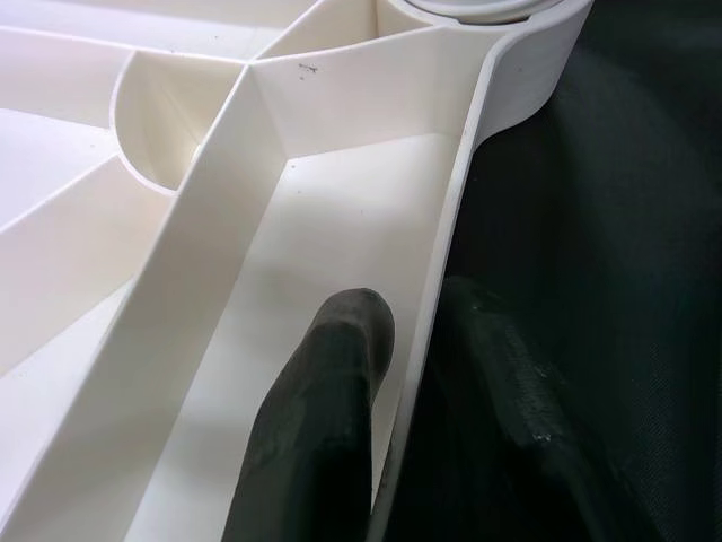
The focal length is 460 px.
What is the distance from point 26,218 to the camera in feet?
0.41

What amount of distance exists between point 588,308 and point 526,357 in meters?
0.06

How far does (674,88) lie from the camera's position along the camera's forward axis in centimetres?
14.2

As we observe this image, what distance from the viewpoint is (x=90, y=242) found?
0.14 meters

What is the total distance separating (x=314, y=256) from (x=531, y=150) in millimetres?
73

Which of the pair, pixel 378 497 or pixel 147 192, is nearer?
pixel 378 497

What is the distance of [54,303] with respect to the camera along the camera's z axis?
13.5 centimetres

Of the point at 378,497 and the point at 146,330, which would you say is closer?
the point at 378,497

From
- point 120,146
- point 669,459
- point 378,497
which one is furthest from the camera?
point 120,146

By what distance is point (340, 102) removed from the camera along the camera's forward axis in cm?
14.2

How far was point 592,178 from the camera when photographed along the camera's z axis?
13.2cm

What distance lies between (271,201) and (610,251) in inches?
4.09

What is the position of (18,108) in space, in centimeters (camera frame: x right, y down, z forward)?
(-13.4, -6.3, 17.8)

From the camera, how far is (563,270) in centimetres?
12.0

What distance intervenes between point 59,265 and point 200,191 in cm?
5.0

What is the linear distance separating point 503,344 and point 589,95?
11.4 cm

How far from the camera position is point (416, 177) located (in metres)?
0.14

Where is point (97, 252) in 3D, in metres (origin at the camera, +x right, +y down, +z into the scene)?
(-0.080, -0.006, 0.138)

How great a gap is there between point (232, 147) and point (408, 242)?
0.06 meters

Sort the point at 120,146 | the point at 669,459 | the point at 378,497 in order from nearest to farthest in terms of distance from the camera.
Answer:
the point at 378,497
the point at 669,459
the point at 120,146

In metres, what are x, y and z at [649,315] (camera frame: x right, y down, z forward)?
(0.070, 0.011, 0.112)

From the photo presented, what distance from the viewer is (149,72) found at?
0.14m
